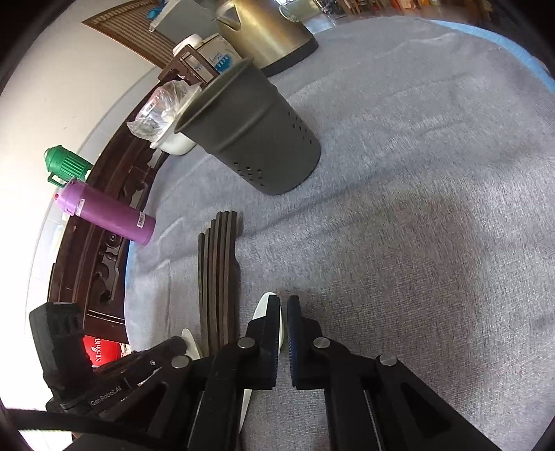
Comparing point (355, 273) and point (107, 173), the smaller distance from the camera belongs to point (355, 273).
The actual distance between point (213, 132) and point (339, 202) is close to 9.7 centimetres.
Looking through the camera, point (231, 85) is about 10.3 centimetres away.
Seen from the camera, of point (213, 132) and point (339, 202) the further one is point (339, 202).
